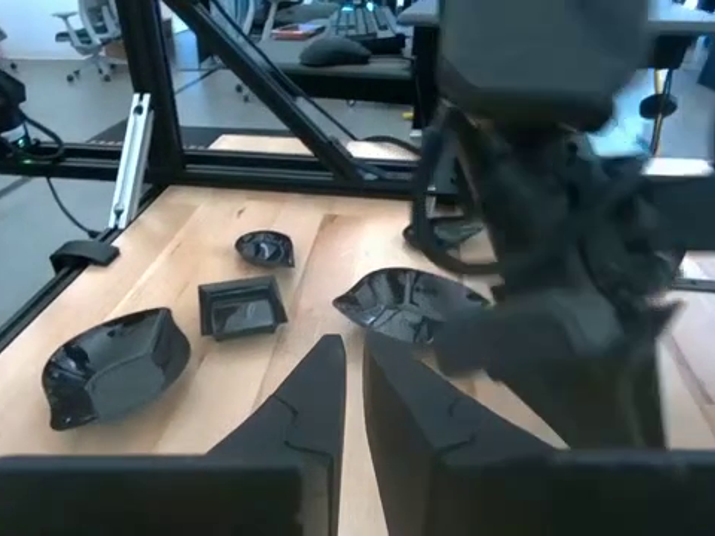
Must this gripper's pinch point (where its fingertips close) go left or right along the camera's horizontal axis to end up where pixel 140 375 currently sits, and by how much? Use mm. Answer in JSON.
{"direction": "left", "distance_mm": 134}

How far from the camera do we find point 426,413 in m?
0.070

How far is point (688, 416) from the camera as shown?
0.314 meters

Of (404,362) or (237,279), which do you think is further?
(237,279)

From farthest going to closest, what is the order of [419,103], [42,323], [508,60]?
1. [419,103]
2. [42,323]
3. [508,60]

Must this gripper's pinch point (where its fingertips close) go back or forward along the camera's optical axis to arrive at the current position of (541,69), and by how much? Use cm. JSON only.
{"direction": "forward", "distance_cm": 4.2}

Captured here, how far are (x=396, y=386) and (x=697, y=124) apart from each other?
3956 mm

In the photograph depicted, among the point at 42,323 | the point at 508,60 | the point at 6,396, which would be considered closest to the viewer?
the point at 508,60

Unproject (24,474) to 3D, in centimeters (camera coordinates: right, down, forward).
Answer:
(-2.4, 1.5, 3.2)

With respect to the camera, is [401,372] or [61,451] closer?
[401,372]

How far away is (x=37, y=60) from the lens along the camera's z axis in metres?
4.666

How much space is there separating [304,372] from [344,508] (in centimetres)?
19.7

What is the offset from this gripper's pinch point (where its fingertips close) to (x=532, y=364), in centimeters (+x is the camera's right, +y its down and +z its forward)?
(5.6, 1.2, 5.2)

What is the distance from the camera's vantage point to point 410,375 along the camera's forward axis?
0.083 meters

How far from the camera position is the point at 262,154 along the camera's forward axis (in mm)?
601

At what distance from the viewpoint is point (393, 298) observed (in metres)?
0.362

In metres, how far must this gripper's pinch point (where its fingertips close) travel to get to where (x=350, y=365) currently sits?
0.228

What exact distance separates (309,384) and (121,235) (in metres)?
0.452

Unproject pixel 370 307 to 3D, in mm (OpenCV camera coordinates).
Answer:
(8, 29, 355)

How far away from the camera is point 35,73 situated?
424.2 centimetres

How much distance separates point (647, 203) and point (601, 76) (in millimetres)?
71

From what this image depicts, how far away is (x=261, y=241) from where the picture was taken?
1.448 ft

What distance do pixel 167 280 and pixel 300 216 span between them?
16.0 cm

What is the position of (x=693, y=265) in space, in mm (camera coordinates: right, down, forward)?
(295, -2, 456)

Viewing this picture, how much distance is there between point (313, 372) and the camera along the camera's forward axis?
0.269 ft

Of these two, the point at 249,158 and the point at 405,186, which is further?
the point at 249,158

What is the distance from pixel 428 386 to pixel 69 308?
378 millimetres
